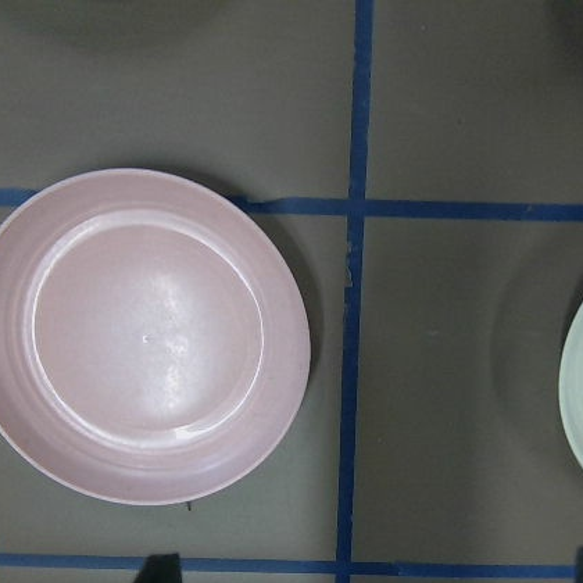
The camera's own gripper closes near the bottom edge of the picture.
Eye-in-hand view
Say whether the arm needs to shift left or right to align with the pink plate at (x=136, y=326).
left
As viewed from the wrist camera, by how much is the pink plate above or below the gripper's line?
up 35 mm
